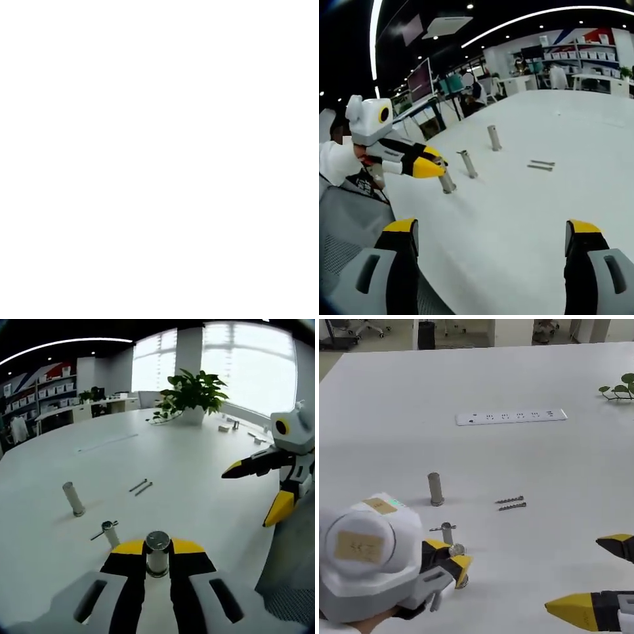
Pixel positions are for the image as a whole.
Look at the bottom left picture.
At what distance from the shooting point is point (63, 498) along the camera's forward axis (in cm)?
24.8

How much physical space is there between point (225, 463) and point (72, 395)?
546.6 cm

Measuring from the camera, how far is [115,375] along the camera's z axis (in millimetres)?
4003

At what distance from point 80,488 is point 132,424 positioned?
553 millimetres

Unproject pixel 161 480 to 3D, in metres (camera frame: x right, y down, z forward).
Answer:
(0.008, 0.010, 0.320)

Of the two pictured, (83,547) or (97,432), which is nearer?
(83,547)

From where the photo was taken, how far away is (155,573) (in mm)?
128

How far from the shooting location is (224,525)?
0.219 metres

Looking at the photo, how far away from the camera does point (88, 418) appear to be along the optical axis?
2.478m

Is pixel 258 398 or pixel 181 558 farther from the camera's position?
pixel 258 398

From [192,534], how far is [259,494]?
0.230 m

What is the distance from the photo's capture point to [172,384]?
757 millimetres

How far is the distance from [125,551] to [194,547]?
0.158 ft

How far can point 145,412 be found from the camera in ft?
3.569

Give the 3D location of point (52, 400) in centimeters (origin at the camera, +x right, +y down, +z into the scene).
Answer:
(-361.8, -269.4, 325.4)

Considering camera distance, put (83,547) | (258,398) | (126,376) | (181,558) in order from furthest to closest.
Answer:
(126,376)
(258,398)
(83,547)
(181,558)

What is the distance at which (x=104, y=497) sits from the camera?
0.868 ft
